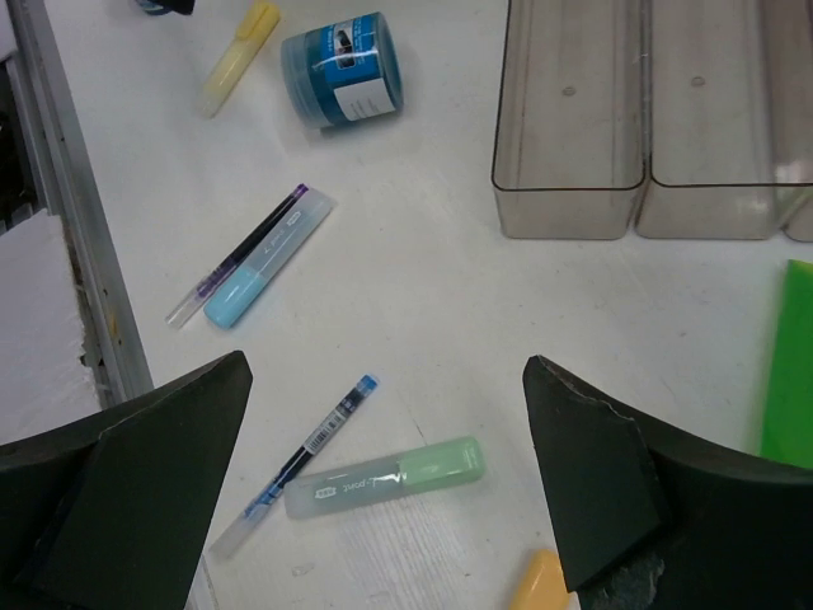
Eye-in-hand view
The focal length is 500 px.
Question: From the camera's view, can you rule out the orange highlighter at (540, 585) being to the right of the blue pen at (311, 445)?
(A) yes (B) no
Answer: B

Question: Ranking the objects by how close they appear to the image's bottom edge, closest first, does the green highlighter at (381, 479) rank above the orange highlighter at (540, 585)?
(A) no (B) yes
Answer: A

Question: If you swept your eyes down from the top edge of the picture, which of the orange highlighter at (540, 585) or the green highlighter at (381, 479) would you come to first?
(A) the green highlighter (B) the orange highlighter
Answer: A

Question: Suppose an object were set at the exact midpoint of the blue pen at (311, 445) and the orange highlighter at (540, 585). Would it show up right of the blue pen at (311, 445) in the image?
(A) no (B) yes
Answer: B

